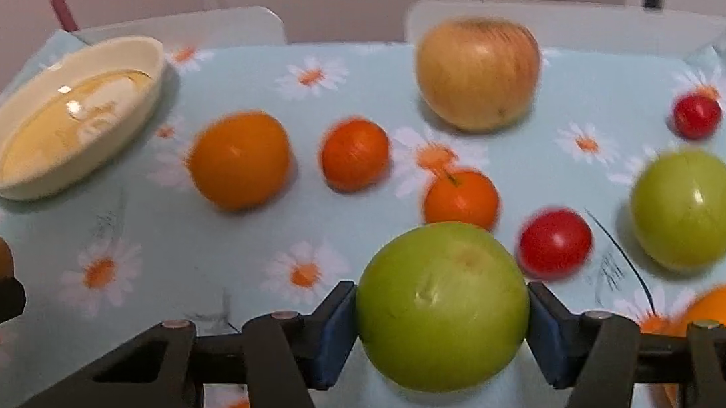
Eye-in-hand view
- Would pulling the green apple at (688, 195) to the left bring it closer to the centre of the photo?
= yes
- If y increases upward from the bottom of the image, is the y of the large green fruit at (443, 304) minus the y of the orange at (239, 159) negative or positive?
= negative
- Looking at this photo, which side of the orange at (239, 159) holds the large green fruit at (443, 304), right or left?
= right
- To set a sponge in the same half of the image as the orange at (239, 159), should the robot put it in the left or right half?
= left
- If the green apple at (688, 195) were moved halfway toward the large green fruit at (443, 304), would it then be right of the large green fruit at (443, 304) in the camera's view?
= yes
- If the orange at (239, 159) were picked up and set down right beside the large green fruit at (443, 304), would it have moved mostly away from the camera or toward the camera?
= toward the camera
